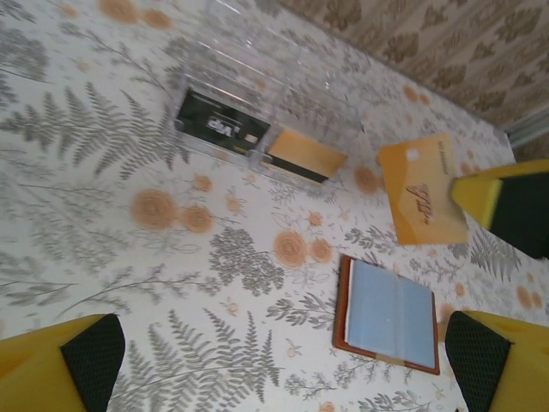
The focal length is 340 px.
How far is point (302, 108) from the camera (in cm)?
45.8
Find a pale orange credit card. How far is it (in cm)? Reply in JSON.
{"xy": [418, 166], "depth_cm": 25.1}
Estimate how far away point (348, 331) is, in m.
0.350
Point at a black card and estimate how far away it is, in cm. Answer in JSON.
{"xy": [210, 120], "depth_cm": 33.7}
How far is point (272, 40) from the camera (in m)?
0.479
